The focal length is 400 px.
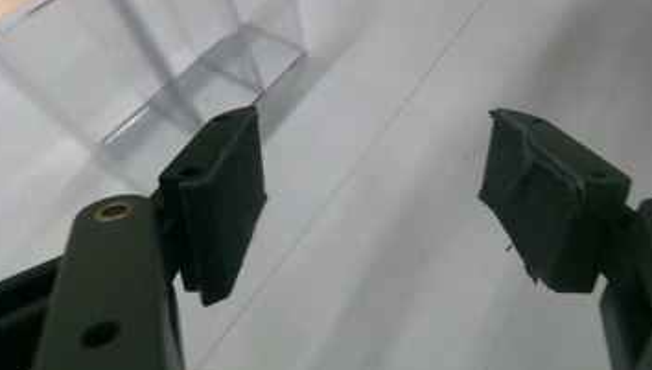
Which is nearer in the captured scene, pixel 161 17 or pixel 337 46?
pixel 161 17

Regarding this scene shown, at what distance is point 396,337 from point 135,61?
148 mm

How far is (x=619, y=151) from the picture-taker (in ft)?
0.60

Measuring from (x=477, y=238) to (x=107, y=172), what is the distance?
19.0cm

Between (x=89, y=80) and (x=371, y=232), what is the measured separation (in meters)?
0.13

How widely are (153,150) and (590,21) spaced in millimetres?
265

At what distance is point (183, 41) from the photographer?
0.17 meters

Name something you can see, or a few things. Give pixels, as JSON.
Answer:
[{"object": "clear plastic organizer box", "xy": [142, 56]}]

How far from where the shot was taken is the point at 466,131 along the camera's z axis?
20.1 cm

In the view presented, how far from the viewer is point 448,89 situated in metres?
0.22

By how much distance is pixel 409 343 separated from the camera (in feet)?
0.51

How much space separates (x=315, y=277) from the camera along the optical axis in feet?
0.57

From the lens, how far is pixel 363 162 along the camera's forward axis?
0.655ft

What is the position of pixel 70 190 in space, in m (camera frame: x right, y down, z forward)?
(-0.132, 0.003, 0.215)

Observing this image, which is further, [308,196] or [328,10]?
[328,10]

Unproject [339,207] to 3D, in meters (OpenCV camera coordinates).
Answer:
(0.007, 0.010, 0.189)

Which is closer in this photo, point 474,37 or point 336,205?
point 336,205

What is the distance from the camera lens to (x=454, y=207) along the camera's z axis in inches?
7.13
